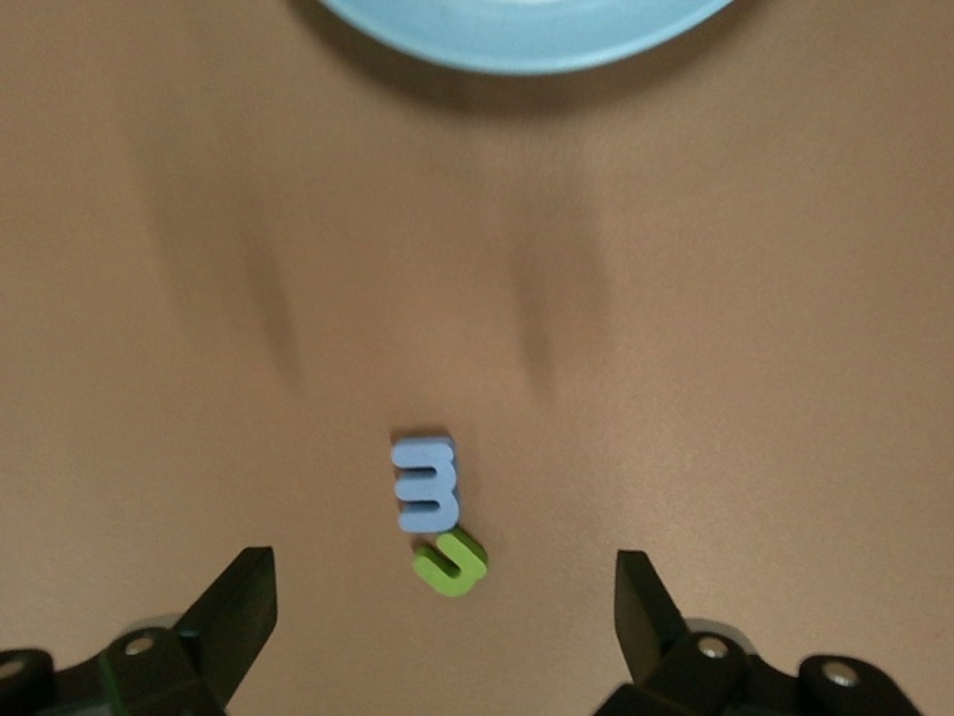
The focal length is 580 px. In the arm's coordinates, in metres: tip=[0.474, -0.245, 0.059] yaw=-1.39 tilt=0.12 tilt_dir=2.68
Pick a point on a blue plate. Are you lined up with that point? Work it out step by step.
Blue plate: at (485, 36)
Going straight down, the gripper lands at: (467, 491)
Gap right in the picture: about 0.012 m
Gap up in the picture: about 0.157 m
Picture right, in the arm's axes = (cos(yaw), sin(yaw)) = (cos(-1.39), sin(-1.39)) = (0.180, -0.984)
Picture up, in the arm's axes = (-sin(yaw), cos(yaw)) = (0.984, 0.180)
Move = gap right * picture right + gap up * picture up = 0.012 * (0.180, -0.984) + 0.157 * (0.984, 0.180) = (0.157, 0.016) m
Goal = tip + move = (0.474, -0.245) + (0.157, 0.016) = (0.631, -0.229) m
Distance to move = sqrt(0.157^2 + 0.016^2) = 0.158 m
Lined up (within 0.02 m)? 0.158 >= 0.02, so no
